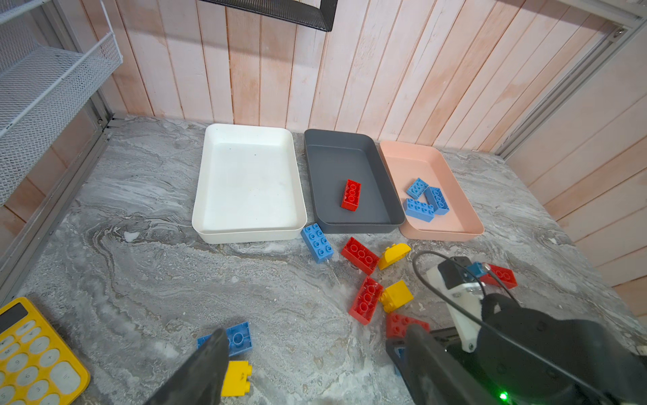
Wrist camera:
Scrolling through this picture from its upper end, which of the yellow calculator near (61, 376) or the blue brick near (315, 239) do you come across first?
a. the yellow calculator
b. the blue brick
b.
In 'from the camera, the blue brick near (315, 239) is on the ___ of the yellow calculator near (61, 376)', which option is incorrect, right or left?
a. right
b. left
b.
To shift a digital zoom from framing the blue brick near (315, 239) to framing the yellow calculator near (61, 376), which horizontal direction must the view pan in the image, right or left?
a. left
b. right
a.
